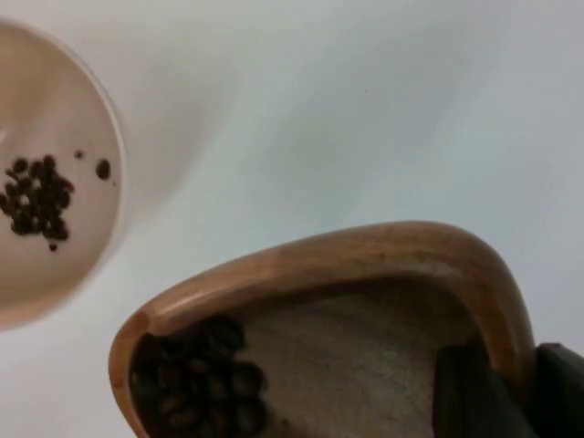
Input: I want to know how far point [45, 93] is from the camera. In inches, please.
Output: Roughly 14.9 in.
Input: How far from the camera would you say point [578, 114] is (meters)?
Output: I'd say 0.376 m.
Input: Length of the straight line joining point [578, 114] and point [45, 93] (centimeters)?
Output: roughly 35.9 cm
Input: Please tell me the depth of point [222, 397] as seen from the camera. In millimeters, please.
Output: The depth is 142 mm.
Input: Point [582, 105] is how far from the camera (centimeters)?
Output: I'd say 37.6 cm.
